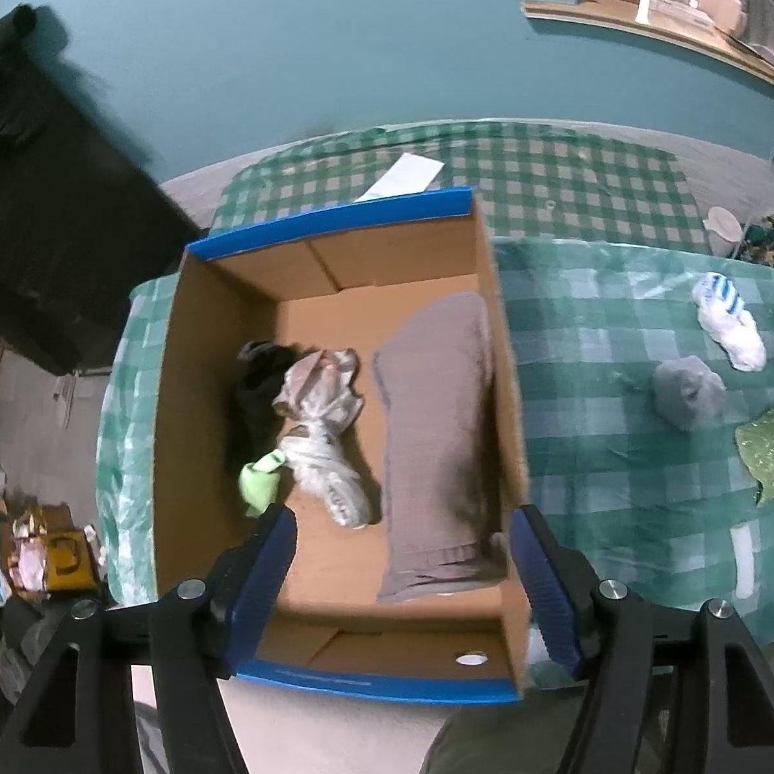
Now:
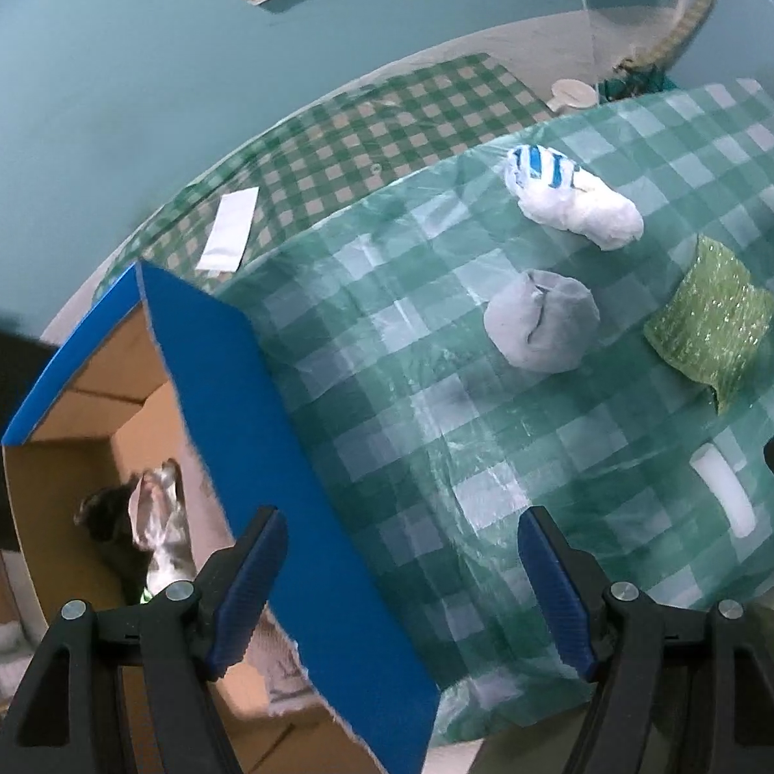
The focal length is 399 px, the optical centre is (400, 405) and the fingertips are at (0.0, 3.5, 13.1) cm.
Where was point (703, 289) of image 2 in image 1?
out of view
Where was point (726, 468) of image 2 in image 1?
[749, 545]
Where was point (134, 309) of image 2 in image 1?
[440, 218]
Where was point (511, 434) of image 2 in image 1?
[637, 455]
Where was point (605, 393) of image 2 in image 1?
[700, 457]
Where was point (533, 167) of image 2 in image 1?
[722, 293]
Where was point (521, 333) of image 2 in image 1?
[683, 392]
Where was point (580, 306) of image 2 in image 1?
[718, 394]
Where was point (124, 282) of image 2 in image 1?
[451, 195]
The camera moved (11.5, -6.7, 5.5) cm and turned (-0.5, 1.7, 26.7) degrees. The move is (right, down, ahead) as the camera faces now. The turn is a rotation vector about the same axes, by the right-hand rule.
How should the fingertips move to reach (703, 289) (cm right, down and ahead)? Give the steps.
In image 1: out of view, so can't triangulate
Depth by eye ~ 19.7 cm
Right of the camera ~ 19.8 cm
Down from the camera ~ -7.6 cm
From the fingertips = (right, down, depth) - fingertips = (19.8, -7.6, 19.7) - (0.0, 3.5, 13.1) = (19.8, -11.1, 6.6) cm
Between the fingers? no
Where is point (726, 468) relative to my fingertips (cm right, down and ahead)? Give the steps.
In image 1: (749, 545)
Lens distortion: too large to triangulate
Depth by eye ~ 18.4 cm
Right of the camera ~ 20.3 cm
Down from the camera ~ 3.9 cm
From the fingertips = (right, down, depth) - fingertips = (20.3, 3.9, 18.4) - (0.0, 3.5, 13.1) = (20.3, 0.4, 5.3) cm
Between the fingers? no
